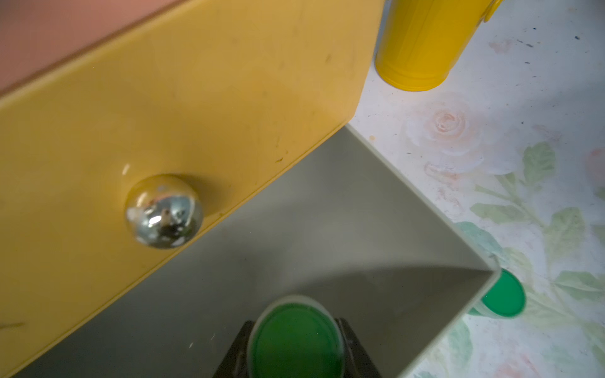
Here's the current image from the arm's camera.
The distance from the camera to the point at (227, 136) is seven centimetres.
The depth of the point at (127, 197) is six centimetres.
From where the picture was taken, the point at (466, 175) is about twenty-two centimetres away.
